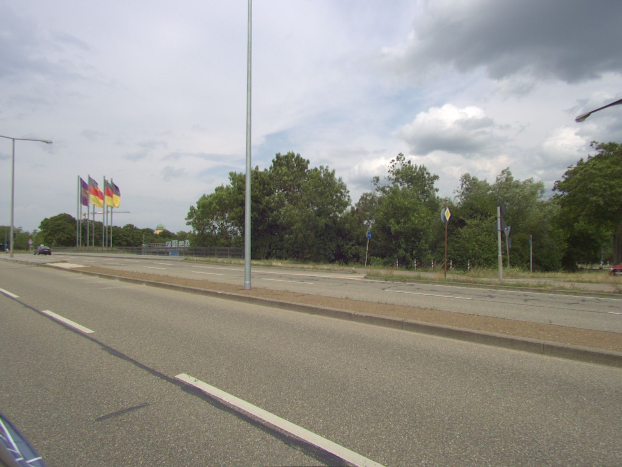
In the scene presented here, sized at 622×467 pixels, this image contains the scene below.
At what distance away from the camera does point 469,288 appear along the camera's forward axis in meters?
13.6

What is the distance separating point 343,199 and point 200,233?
17.5 meters

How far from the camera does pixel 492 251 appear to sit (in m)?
30.0

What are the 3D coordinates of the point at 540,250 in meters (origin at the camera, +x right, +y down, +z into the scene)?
(19.95, 1.42, 33.78)

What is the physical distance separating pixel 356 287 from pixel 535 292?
5.75 m

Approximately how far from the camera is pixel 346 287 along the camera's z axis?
521 inches

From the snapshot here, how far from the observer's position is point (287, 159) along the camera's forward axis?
35.3m

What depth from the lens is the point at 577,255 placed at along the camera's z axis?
51.7 m

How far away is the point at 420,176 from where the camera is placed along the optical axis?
148 feet

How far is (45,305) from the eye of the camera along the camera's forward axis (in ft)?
29.4

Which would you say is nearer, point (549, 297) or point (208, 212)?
point (549, 297)

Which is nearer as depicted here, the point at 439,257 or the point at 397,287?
the point at 397,287

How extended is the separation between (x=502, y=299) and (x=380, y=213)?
2729 centimetres

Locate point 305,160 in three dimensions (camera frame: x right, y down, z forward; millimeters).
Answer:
(-483, -6478, 35534)

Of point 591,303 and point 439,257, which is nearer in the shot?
point 591,303

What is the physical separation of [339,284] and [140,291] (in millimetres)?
6728

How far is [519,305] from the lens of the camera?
9.28 metres

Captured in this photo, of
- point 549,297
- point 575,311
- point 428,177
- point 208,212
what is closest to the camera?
point 575,311

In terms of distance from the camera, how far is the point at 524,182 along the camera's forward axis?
35.2m

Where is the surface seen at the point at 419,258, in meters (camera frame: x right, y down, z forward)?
(8.60, 1.96, 30.85)

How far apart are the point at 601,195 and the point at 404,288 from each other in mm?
22166

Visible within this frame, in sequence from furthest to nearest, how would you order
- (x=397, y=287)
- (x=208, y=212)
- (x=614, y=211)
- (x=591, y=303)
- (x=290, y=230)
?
1. (x=290, y=230)
2. (x=208, y=212)
3. (x=614, y=211)
4. (x=397, y=287)
5. (x=591, y=303)

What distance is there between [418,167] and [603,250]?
3126cm
